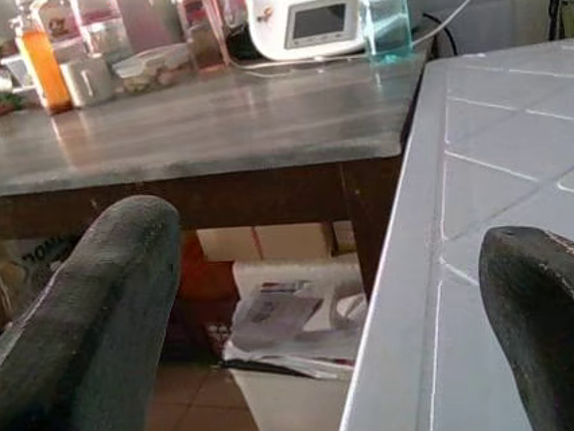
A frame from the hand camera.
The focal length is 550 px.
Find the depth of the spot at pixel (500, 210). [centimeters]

roughly 32.8 cm

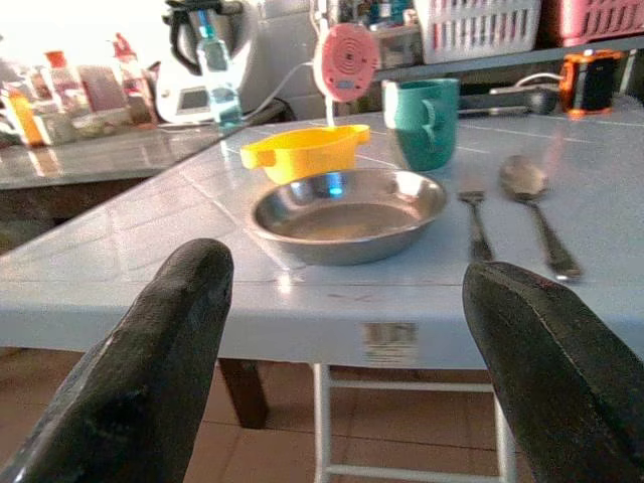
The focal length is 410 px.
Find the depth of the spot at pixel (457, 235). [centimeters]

roughly 32.7 cm

